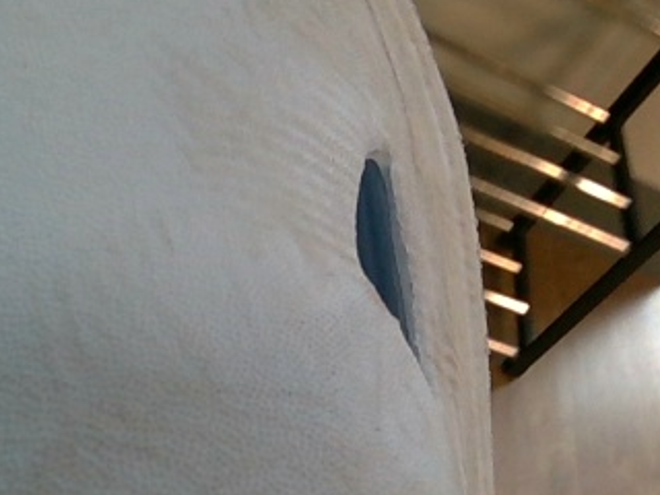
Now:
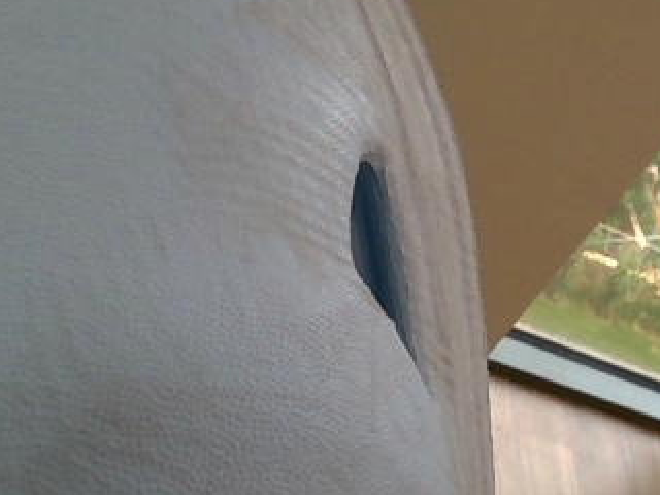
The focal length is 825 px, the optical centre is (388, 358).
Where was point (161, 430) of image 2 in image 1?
moved
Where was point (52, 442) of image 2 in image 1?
moved
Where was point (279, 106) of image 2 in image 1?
moved
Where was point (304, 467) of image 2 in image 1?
moved
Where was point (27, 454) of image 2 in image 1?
moved
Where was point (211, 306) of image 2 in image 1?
moved
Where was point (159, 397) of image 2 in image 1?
moved
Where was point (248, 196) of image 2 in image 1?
moved
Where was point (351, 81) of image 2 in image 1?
moved
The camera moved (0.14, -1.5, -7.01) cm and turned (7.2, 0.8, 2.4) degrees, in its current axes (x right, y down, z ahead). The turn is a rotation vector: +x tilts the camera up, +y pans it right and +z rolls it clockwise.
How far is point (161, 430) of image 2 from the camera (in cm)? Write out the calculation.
In image 1: it moved, so can't triangulate
Estimated depth ≈ 6.3 cm
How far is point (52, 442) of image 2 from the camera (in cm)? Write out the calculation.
In image 1: it moved, so can't triangulate
Estimated depth ≈ 6.1 cm
